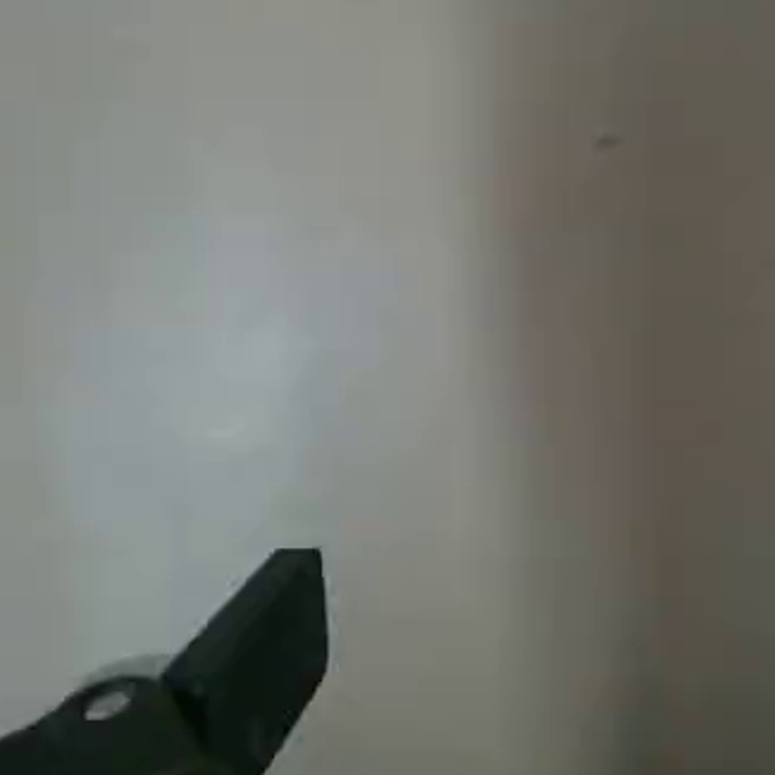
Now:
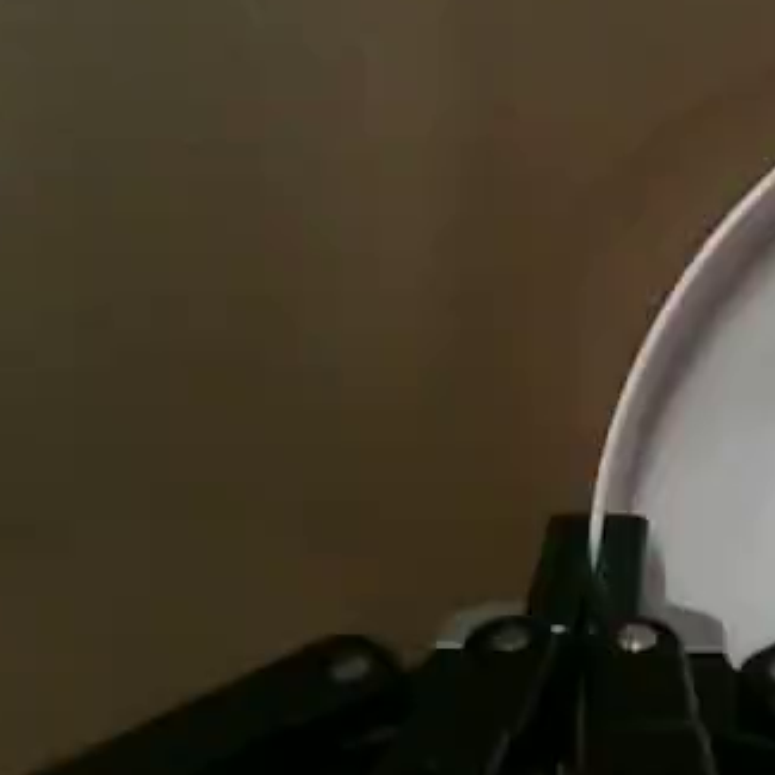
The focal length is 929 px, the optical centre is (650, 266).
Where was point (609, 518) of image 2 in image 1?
on the gripper
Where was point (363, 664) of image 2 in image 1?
on the gripper
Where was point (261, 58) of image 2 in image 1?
out of view
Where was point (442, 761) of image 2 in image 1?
on the gripper
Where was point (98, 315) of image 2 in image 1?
out of view
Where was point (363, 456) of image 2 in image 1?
out of view
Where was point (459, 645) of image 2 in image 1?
on the gripper
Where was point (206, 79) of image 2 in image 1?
out of view
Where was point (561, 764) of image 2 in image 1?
on the gripper
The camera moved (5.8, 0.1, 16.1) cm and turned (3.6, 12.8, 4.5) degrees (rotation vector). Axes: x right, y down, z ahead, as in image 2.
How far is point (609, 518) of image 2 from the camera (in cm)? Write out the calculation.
In image 1: it moves with the camera, so can't triangulate
Depth: about 14.8 cm
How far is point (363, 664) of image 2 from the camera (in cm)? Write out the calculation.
In image 1: it moves with the camera, so can't triangulate
Depth: about 10.5 cm
